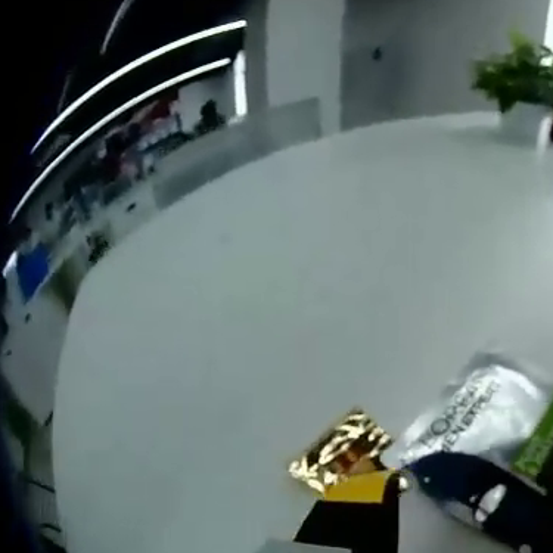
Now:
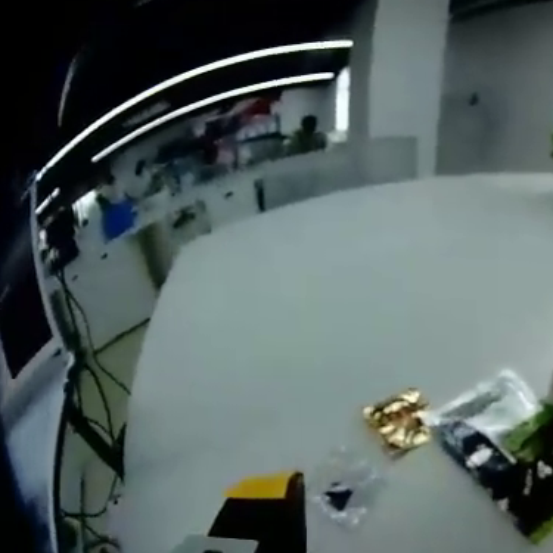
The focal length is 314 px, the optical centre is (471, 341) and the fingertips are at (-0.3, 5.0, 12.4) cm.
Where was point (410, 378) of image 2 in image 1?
[351, 396]
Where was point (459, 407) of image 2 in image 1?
[433, 425]
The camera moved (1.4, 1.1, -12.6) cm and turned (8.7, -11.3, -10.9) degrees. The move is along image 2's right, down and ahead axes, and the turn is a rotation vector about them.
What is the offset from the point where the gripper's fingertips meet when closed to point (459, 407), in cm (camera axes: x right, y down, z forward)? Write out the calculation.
Same point in image 1: (433, 425)
Lens distortion: small
Without the rotation = (433, 425) rotated by (-8.7, 11.3, 10.9) degrees = (474, 474)
Disparity in y = 474 - 407 = 67 px
Pixels from centre = 474 - 341 = 133 px
Depth = (focal length * move down - pixels from centre * move ahead) / disparity = (314 * 1.1 - 133 * (-12.6)) / 67 = (345.4 - (-1675.8)) / 67 = 2021.2 / 67 = 30.2 cm
Right of the camera ~ -1.2 cm
Down from the camera ~ 6.5 cm
Offset = (right, down, depth) - fingertips = (-1.2, 6.5, 30.2) - (-0.3, 5.0, 12.4) = (-0.9, 1.5, 17.8) cm
Between the fingers? no
